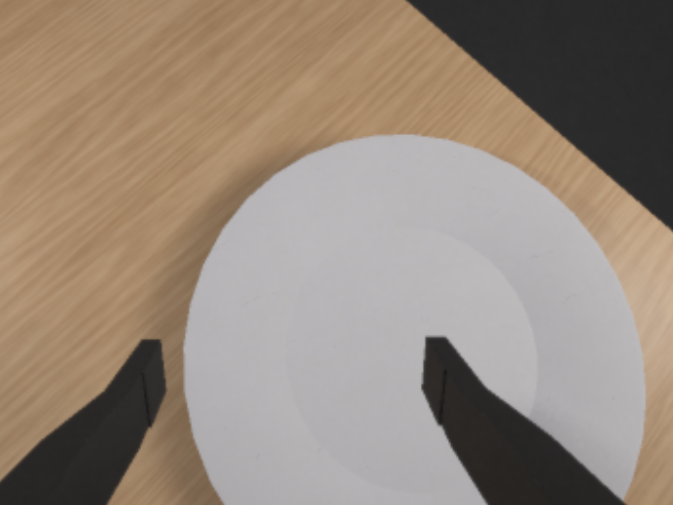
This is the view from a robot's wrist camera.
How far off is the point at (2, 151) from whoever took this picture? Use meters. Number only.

0.233

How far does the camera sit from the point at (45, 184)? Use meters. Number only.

0.235

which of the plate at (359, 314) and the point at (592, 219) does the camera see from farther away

point at (592, 219)

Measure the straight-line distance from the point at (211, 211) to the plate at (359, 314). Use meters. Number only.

0.099

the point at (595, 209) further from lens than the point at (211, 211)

yes

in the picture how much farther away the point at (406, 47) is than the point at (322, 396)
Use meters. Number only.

0.059

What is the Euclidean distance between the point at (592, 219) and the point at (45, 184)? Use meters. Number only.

0.318

